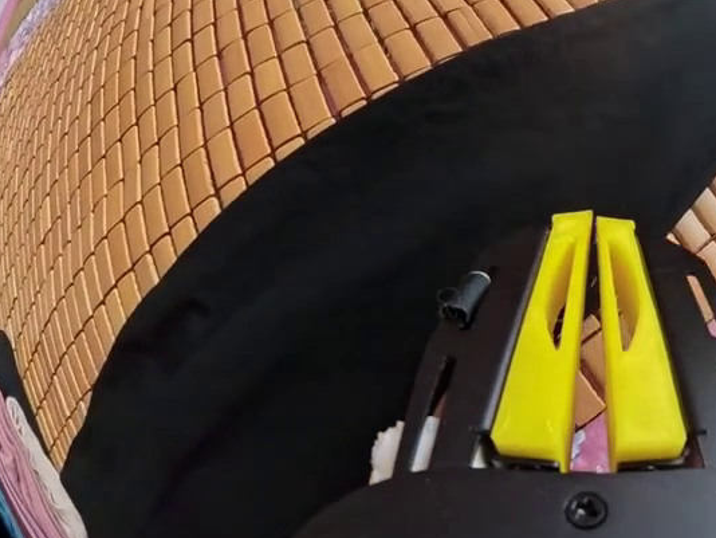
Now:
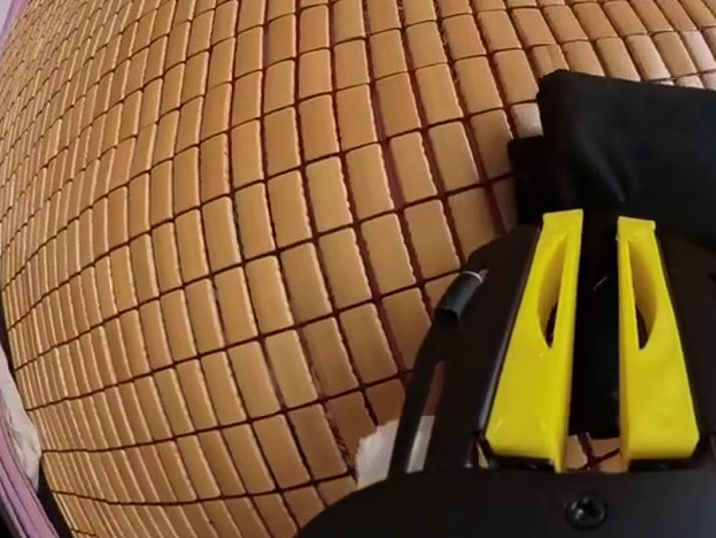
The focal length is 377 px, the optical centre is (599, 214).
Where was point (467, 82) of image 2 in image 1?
[397, 52]
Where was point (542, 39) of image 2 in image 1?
[455, 5]
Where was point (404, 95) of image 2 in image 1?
[346, 75]
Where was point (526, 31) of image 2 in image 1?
[440, 2]
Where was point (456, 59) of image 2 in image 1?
[385, 37]
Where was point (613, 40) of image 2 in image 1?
out of view
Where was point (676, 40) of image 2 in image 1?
out of view
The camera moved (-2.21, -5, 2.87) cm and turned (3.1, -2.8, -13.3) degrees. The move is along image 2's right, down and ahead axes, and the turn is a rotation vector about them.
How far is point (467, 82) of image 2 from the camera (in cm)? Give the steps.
Same point in image 1: (397, 52)
Lens distortion: too large to triangulate
Estimated depth ≈ 21.9 cm
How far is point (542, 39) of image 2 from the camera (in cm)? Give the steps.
Same point in image 1: (455, 5)
Lens distortion: too large to triangulate
Estimated depth ≈ 24.6 cm
